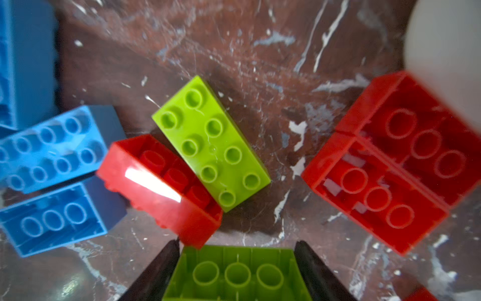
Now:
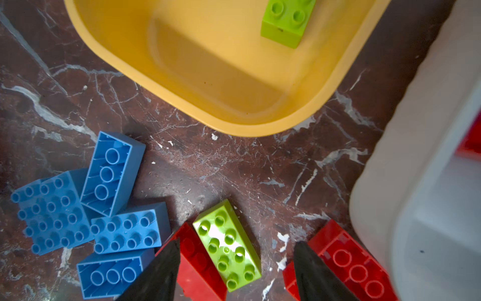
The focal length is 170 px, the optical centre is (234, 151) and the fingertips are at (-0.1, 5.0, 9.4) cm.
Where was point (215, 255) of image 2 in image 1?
[194, 158]
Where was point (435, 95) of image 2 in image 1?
out of view
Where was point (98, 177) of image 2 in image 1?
out of view
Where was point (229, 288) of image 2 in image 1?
[224, 204]
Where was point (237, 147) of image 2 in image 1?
out of view
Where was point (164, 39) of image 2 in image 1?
out of view
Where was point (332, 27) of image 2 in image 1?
out of view
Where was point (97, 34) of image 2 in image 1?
out of view
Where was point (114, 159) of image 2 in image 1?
out of view
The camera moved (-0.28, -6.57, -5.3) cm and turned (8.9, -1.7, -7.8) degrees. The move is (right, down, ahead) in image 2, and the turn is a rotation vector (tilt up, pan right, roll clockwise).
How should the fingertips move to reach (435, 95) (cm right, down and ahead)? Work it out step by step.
Same point in image 1: out of view, so can't triangulate
Depth by eye ≈ 9.9 cm
Right of the camera ≈ 11.7 cm
Down from the camera ≈ -3.1 cm
From the fingertips = (right, down, depth) − fingertips = (11.7, -3.1, 9.9) − (-0.1, 5.0, 9.4) = (11.8, -8.1, 0.5) cm
Would the fingertips close on that exact spot? no
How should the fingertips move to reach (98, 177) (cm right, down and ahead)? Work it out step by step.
Same point in image 1: out of view, so can't triangulate
Depth by eye ≈ 15.1 cm
Right of the camera ≈ -12.1 cm
Down from the camera ≈ 2.1 cm
From the fingertips = (right, down, depth) − fingertips = (-12.1, 2.1, 15.1) − (-0.1, 5.0, 9.4) = (-12.0, -2.9, 5.7) cm
Would the fingertips close on that exact spot? no
